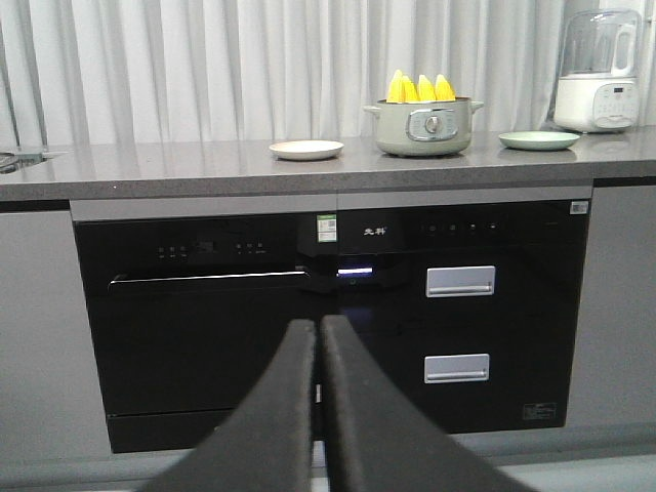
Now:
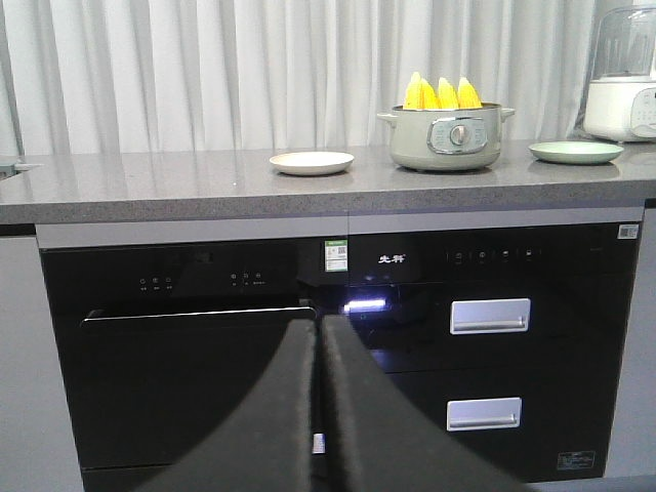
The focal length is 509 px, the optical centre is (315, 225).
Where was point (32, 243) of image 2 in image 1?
[66, 216]
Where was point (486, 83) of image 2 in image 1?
[465, 80]
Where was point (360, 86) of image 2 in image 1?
[351, 83]
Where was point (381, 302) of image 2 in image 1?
[369, 269]
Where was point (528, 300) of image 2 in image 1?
[493, 268]
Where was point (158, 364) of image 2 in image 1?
[174, 322]
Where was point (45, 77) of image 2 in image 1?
[67, 74]
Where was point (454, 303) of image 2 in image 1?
[429, 270]
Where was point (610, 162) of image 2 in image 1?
[568, 148]
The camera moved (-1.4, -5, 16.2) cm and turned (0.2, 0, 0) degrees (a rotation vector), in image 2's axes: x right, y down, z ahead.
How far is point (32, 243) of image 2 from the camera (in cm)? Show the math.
Same point in image 1: (66, 216)
Lens distortion: small
With the camera's turn undone = (66, 216) rotated by (-0.2, 0, 0) degrees = (66, 218)
Shift in x = 66 - 32 = 34 px
Pixels from centre = 66 - 315 = -249 px
Depth = (focal length × move right - pixels from centre × move ahead) / shift = (509 × (-1.4) - (-249) × 16.2) / 34 = (-712.6 - (-4033.8)) / 34 = 3321.2 / 34 = 97.7 cm
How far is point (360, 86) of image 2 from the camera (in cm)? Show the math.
Same point in image 1: (351, 83)
Lens distortion: small
With the camera's turn undone = (351, 83) rotated by (-0.2, 0, 0) degrees = (351, 85)
Shift in x = 351 - 360 = -9 px, too small to triangulate
Estimated depth ≈ 152.6 cm
